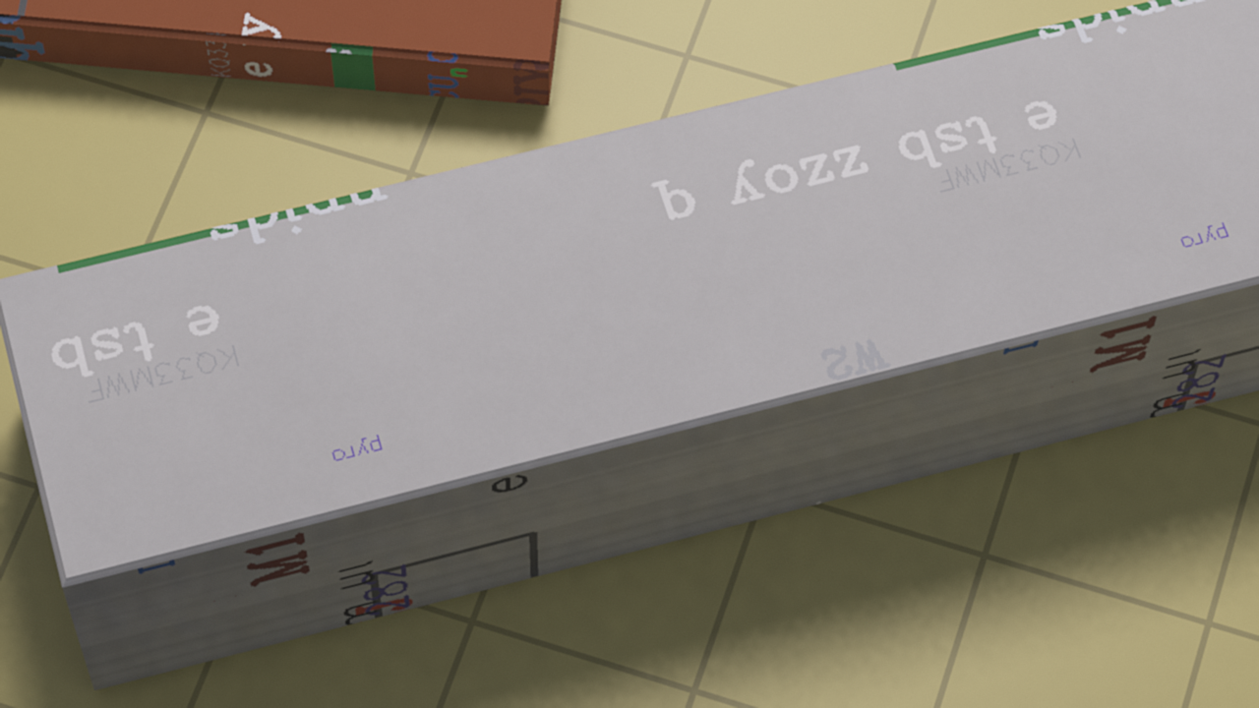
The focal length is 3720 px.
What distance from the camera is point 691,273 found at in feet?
1.640

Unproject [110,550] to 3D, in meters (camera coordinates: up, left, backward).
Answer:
(-0.025, 0.067, -0.480)

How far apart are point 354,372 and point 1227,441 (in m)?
0.128

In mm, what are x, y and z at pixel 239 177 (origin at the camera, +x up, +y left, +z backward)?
(26, 58, -548)

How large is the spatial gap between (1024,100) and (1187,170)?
2.4 centimetres

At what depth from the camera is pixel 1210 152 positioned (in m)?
0.509

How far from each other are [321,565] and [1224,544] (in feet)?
0.420

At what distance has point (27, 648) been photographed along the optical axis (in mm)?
514

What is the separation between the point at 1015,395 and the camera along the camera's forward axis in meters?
0.511

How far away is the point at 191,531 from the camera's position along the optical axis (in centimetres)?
48.2

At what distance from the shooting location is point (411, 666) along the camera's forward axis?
51.3 cm

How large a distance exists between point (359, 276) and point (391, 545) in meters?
0.036

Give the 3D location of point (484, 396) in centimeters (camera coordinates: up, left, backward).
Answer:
(-0.6, 1.9, -49.1)

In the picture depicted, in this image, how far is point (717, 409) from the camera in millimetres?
491

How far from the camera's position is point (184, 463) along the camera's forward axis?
486 mm

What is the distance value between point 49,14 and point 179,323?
7.3cm

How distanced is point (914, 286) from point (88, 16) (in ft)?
0.437

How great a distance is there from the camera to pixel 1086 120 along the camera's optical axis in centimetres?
51.1
